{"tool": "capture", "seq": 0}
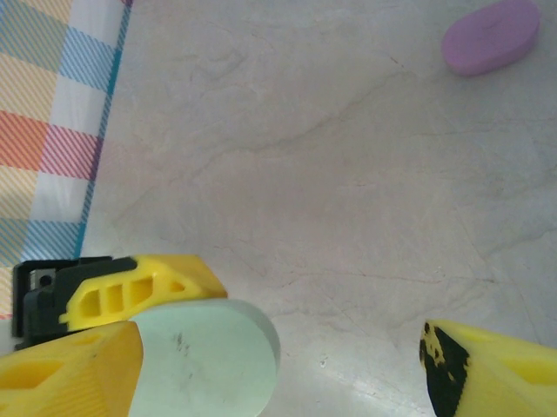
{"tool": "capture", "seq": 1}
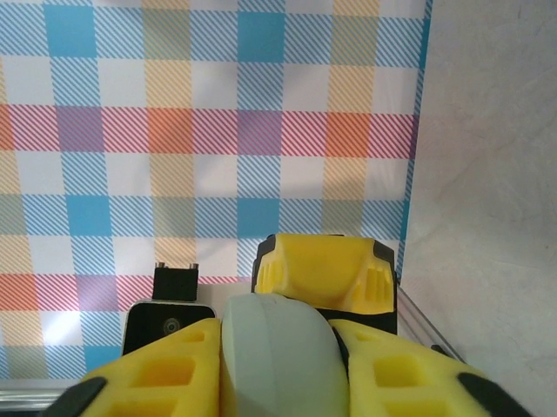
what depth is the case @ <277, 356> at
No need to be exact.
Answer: Its depth is about 3 inches.
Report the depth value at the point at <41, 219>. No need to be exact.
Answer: That's 28 inches.
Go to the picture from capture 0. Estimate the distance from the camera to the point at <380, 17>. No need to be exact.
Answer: 12 inches or so.
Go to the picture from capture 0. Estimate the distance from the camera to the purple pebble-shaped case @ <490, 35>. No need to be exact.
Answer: 9 inches, roughly.
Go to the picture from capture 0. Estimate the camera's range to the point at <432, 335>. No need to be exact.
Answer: Roughly 3 inches.
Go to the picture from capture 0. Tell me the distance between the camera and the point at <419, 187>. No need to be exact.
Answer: That's 11 inches.
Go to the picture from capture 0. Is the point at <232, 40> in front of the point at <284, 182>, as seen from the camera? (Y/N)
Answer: N
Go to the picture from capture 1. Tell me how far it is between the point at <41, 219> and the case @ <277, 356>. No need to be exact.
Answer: roughly 31 inches
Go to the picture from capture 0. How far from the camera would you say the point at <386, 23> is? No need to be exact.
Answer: About 12 inches.
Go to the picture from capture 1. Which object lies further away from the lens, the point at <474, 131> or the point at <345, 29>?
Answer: The point at <345, 29>.
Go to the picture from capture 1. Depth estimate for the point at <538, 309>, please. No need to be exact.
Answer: Depth: 14 inches.
